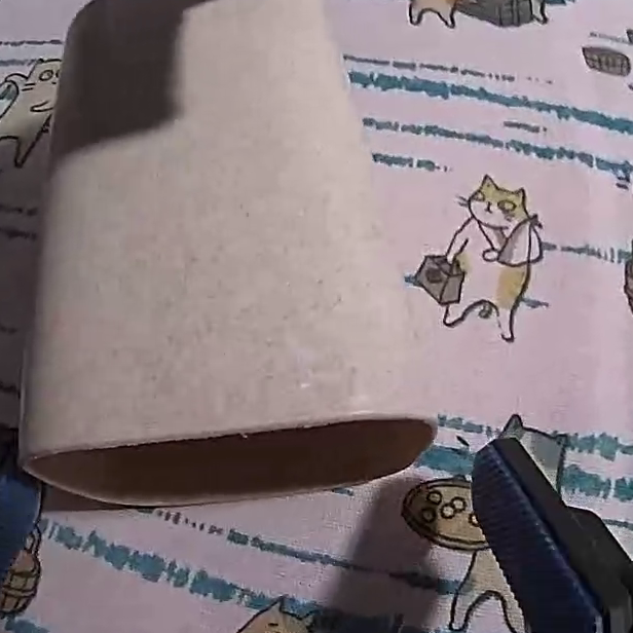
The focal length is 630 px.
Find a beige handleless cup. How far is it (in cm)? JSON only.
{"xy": [206, 237], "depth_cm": 9.9}
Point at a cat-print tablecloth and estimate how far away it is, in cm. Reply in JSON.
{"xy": [462, 42], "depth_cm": 18.8}
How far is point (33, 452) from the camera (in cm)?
9.3
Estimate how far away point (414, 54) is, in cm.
18.9
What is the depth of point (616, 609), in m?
0.064
